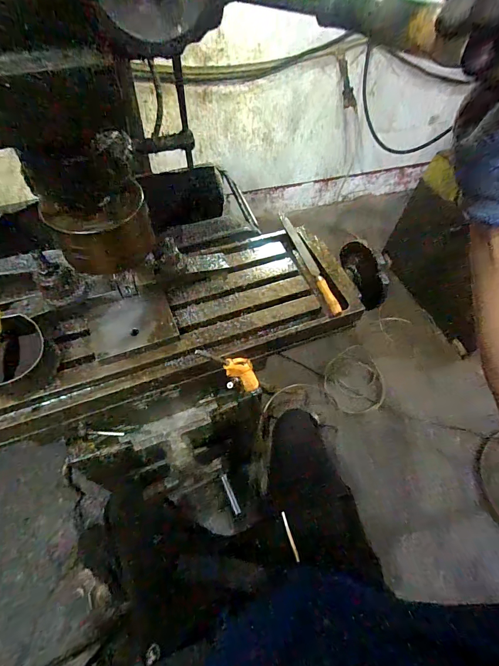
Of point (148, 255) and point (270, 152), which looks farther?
point (270, 152)

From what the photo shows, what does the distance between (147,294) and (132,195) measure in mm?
172

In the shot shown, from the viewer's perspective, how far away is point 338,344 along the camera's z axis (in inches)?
62.14

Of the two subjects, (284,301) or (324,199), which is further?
(324,199)

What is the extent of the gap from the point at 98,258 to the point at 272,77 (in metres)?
1.383

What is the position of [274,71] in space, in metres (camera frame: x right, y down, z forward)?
(0.106, -1.114, 1.407)

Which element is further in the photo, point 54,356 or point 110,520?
point 110,520

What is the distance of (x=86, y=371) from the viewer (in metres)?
0.509

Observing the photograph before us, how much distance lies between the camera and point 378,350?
58.46 inches

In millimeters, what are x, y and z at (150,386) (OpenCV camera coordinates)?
(-155, 84, 519)

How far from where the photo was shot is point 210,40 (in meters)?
1.262

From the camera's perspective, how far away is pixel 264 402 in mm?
1214

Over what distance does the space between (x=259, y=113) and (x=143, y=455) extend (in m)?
1.579

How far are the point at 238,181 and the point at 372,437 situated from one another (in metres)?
1.472

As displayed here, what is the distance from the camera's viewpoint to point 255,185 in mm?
1871

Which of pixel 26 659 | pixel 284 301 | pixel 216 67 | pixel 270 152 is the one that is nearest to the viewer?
pixel 284 301

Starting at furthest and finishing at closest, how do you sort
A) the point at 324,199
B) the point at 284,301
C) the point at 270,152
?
the point at 324,199 → the point at 270,152 → the point at 284,301

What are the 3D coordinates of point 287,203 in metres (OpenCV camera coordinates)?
(0.238, -0.800, 2.041)

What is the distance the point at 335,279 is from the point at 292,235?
132 millimetres

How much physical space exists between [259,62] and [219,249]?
1178 mm

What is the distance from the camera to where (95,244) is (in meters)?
0.505

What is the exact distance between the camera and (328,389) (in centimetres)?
148.2

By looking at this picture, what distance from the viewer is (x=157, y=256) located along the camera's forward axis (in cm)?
54.8
